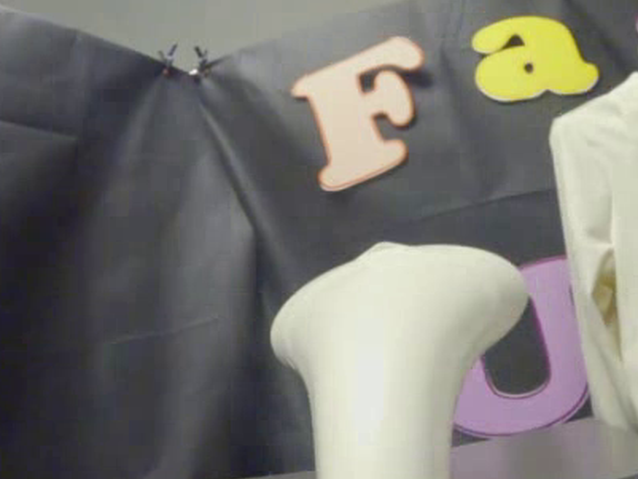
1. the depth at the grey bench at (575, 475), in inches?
10.9 in
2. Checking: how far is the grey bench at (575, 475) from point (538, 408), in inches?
19.0 in
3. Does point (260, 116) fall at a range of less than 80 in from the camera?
Yes
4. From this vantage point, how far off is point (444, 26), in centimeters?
100.4 cm
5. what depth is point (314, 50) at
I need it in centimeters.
108.1 cm
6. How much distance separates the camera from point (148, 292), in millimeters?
751 mm
